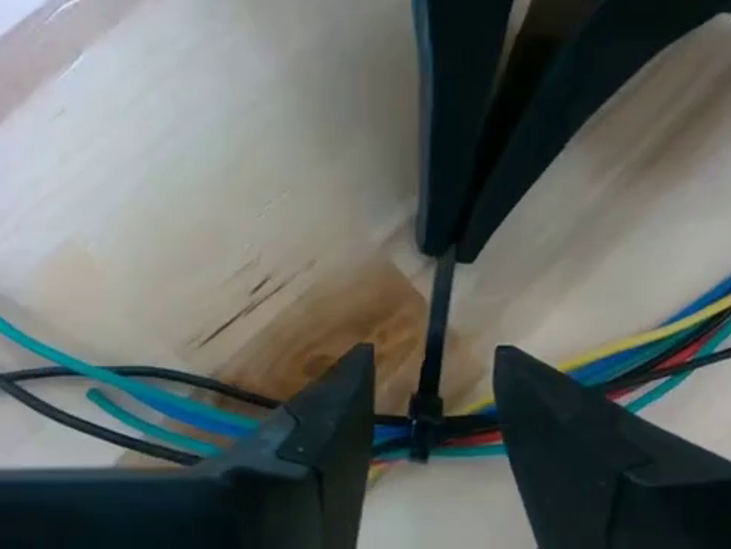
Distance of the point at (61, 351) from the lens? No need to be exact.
approx. 13 centimetres
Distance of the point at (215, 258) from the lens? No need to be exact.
approx. 13 centimetres
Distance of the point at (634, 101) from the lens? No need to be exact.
approx. 14 centimetres
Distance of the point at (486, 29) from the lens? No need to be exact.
approx. 8 centimetres
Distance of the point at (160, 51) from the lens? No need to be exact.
approx. 13 centimetres
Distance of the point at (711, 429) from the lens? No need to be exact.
approx. 14 centimetres
